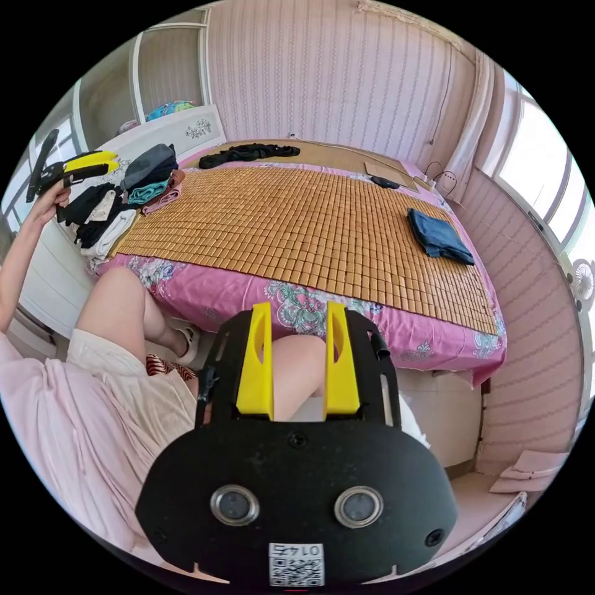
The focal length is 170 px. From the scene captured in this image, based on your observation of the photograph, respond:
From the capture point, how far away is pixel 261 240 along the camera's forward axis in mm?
544

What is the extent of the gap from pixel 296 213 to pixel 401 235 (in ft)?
1.408

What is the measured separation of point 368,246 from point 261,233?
0.368 m

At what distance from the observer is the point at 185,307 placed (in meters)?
0.492

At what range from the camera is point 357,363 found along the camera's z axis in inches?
2.88

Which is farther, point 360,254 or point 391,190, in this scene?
point 391,190

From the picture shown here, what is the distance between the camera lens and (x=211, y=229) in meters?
0.576

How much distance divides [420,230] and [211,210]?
89.0 cm

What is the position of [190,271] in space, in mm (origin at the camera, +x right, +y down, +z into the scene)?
(-340, -102, 481)

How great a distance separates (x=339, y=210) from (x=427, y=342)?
1.932 feet

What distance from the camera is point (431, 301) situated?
44.2 centimetres

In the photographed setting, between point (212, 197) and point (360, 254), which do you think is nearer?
point (360, 254)

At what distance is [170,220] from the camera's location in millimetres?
618

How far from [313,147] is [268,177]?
0.859 m

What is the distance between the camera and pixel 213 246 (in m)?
0.528

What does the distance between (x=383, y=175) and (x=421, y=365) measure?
1199 millimetres

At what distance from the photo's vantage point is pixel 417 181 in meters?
0.960

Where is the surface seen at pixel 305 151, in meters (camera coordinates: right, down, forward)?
(0.064, -1.263, 1.119)

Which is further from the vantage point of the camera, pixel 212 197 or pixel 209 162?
pixel 209 162

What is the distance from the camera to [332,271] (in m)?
0.485

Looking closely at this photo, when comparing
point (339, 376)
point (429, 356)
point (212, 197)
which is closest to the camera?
point (339, 376)

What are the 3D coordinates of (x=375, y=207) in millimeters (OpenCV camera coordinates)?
(356, -441, 686)

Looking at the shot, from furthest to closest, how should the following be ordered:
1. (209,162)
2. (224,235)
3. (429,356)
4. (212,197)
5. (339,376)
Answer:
1. (209,162)
2. (212,197)
3. (224,235)
4. (429,356)
5. (339,376)
